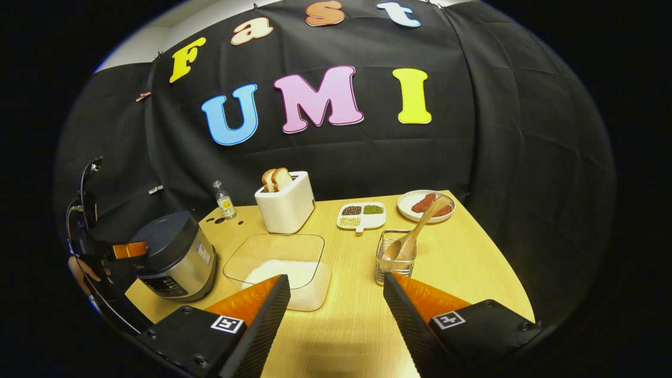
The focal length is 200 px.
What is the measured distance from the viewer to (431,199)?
0.633m

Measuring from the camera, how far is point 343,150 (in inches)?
31.96

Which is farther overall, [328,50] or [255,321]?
[328,50]

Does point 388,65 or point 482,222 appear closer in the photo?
point 388,65

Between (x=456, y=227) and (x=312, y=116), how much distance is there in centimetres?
71.2

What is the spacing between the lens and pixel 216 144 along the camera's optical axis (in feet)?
2.570

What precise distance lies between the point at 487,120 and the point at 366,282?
0.990m

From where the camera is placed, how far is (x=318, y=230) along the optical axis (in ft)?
1.939

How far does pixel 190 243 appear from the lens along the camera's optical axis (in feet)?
1.103

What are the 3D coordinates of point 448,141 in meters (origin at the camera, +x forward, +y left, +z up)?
(0.802, -0.559, 0.268)

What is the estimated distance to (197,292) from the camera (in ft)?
0.976

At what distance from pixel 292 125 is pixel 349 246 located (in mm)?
601

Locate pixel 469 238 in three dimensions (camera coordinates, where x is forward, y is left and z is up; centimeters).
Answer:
(41.2, -36.3, -14.9)

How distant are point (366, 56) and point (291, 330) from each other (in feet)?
3.497

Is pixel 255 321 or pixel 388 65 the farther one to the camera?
pixel 388 65

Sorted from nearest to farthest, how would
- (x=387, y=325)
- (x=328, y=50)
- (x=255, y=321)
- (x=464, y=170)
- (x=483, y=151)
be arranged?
(x=255, y=321) < (x=387, y=325) < (x=328, y=50) < (x=483, y=151) < (x=464, y=170)

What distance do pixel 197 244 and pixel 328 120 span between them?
699 mm

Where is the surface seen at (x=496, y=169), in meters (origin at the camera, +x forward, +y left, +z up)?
(0.699, -0.801, 0.115)

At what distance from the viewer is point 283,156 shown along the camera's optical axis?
81.4cm

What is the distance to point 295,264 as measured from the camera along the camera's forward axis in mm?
432

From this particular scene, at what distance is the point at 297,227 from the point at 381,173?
47.1 centimetres

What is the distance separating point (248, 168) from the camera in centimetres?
83.0

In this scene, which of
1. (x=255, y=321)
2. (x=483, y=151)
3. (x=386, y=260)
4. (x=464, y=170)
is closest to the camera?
(x=255, y=321)
